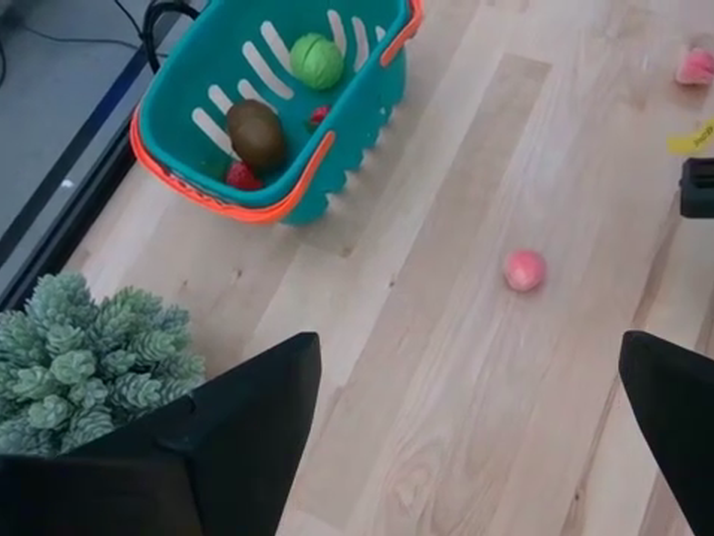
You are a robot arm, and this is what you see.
1. Hey, is the small red ball at (525, 269) within 20cm of your fingertips right now?
nope
2. Which direction along each gripper axis, and how far, to get the fingertips on the teal-blue orange-rimmed plastic tub at (226, 66)? I need it in centimetres.
19cm left; 8cm up; 36cm forward
3. Does pointing the jaws straight at the green ball at (315, 53) require an upward or a downward shift in the gripper camera image?
up
